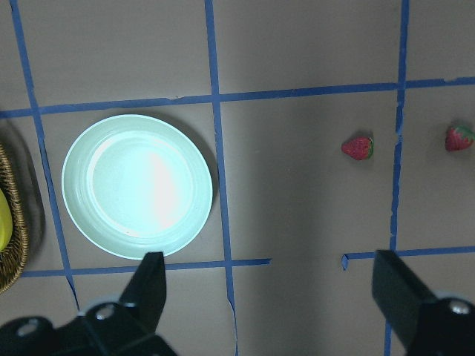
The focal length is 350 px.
Prompt: The strawberry at x=358, y=148 doesn't move. Which way, right or left, does the pale mint plate at x=137, y=187 need to travel in the image to reach it?
Response: right

Prompt: Is the strawberry at x=358, y=148 too big across to fit between gripper fingers set to 7 centimeters?
Response: No.

